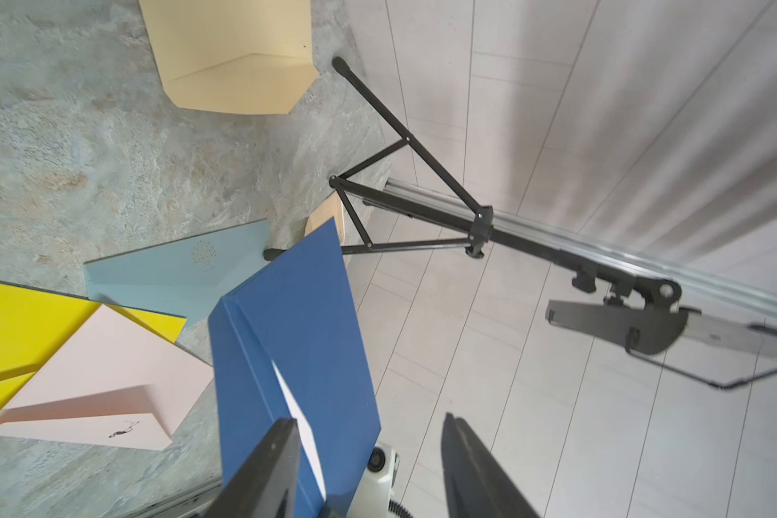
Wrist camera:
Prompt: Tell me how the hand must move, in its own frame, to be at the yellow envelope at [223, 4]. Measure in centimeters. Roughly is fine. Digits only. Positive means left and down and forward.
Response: (+14, -15, +31)

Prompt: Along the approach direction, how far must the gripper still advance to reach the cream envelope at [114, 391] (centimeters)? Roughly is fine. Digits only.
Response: 16

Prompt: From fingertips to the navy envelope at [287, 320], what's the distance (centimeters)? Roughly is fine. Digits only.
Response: 11

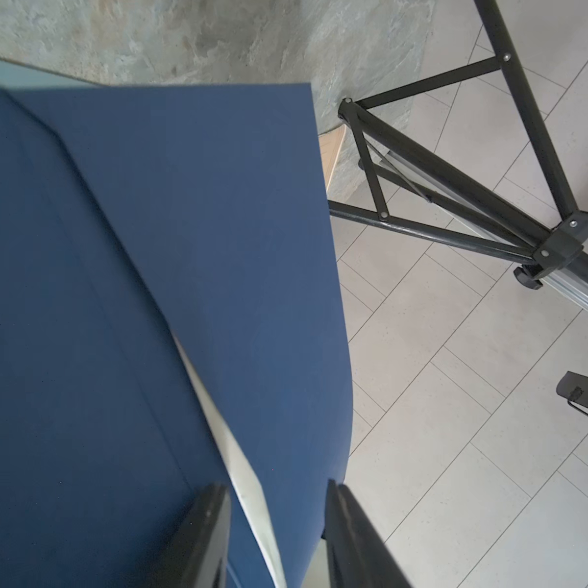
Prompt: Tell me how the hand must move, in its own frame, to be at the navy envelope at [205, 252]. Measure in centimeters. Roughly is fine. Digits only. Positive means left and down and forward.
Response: (+2, -6, +3)

